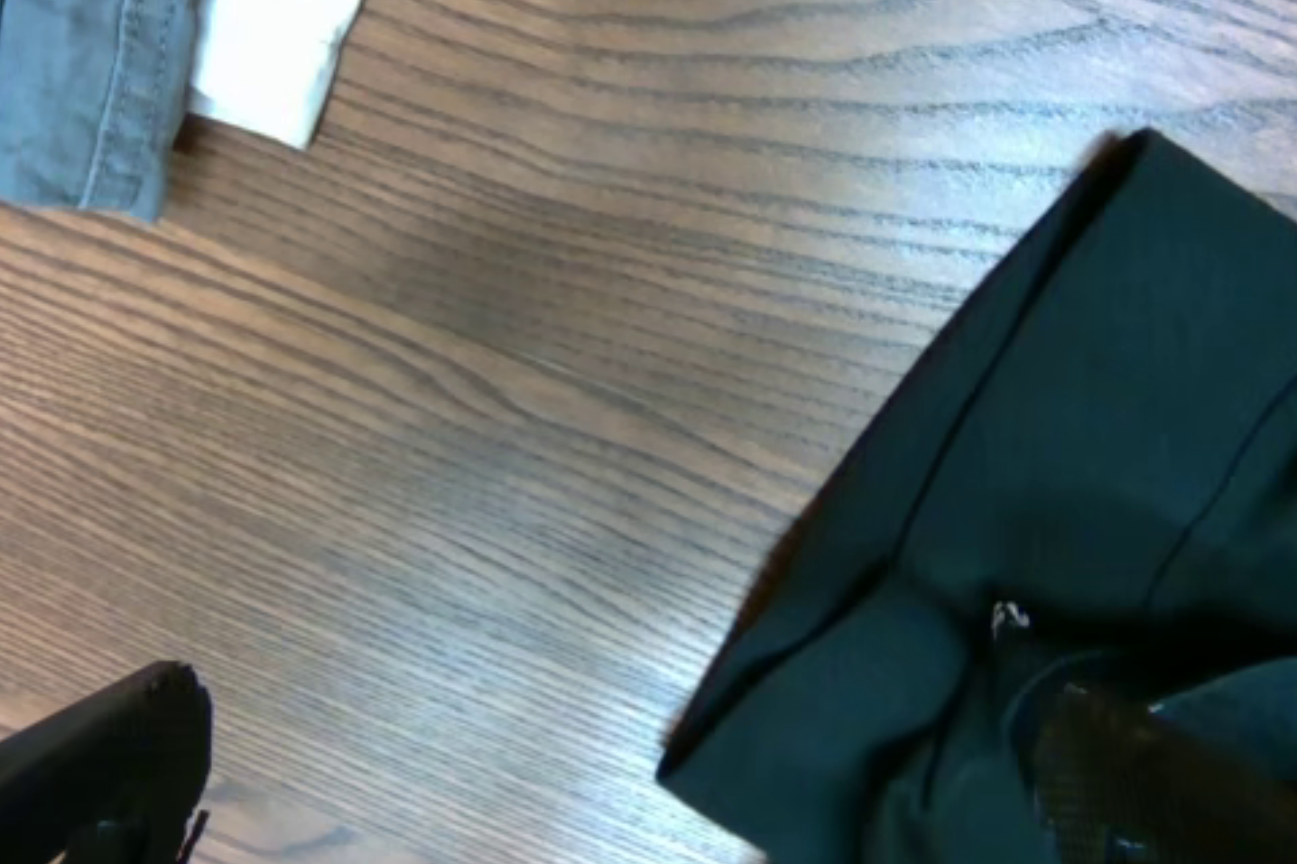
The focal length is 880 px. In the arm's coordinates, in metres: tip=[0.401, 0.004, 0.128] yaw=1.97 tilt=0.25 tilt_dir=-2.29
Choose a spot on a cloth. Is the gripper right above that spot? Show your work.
Cloth: at (1165, 459)
Spot straight below the gripper: (689, 417)
Offset right in the picture ≈ 0.112 m
Offset up in the picture ≈ -0.004 m
Picture right, in the arm's axes = (cos(yaw), sin(yaw)) = (cos(1.97), sin(1.97)) = (-0.389, 0.921)
Picture up, in the arm's axes = (-sin(yaw), cos(yaw)) = (-0.921, -0.389)
Move = offset right * picture right + offset up * picture up = 0.112 * (-0.389, 0.921) + (-0.004) * (-0.921, -0.389) = (-0.040, 0.105) m
Target = tip + move = (0.401, 0.004) + (-0.040, 0.105) = (0.361, 0.109) m
Length of the move = sqrt((-0.040)^2 + 0.105^2) = 0.112 m
Lined up (within 0.02 m)? 0.112 >= 0.02, so no
